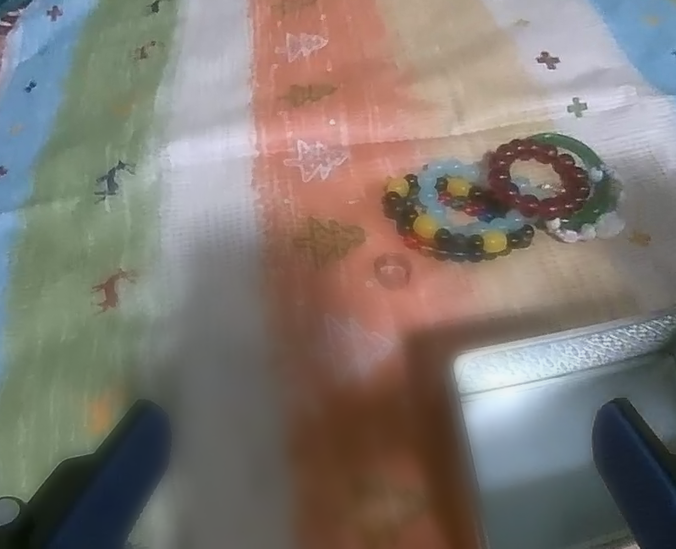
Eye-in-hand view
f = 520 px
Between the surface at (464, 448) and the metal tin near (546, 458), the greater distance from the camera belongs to the metal tin near (546, 458).
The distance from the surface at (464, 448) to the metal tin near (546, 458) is 3.1 inches.
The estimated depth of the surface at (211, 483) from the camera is 9.2 inches.
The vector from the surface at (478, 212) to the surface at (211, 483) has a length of 8.4 inches.
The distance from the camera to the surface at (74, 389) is 10.5 inches.
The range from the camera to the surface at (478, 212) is 11.9 inches.
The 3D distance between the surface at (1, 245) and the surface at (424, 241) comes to 11.9 inches.
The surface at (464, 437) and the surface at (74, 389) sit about 8.5 inches from each other.
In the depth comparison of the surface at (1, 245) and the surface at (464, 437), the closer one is the surface at (464, 437).
